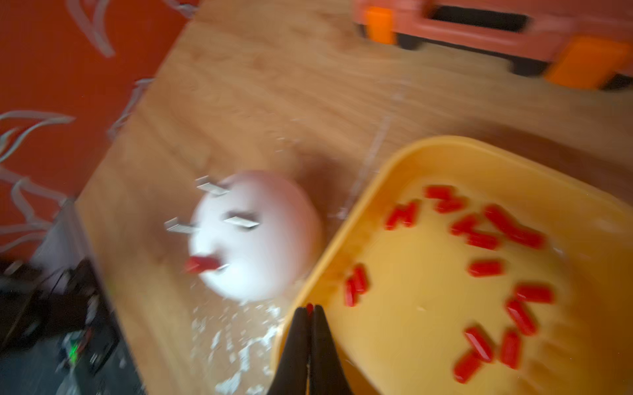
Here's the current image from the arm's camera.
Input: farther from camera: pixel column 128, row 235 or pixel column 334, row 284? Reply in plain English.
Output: Pixel column 128, row 235 sits farther back.
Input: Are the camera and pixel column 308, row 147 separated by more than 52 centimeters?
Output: No.
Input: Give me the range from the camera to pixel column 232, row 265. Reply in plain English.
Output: Around 16.9 centimeters.
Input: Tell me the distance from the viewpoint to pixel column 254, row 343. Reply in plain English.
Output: It's about 26.4 centimeters away.
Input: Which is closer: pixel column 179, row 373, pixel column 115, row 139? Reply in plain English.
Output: Pixel column 179, row 373 is nearer the lens.
